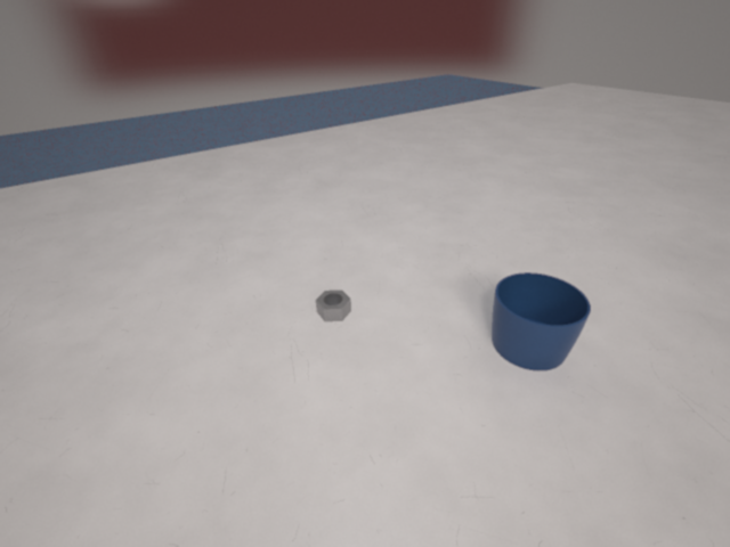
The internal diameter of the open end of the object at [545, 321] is 0.058 m.
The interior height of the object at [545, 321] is 0.040 m.
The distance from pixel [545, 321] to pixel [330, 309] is 0.170 m.
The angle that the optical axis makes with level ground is 34°.
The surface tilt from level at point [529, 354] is 83°.
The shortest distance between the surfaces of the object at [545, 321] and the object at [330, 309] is 0.112 m.
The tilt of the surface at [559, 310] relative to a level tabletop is 84°.
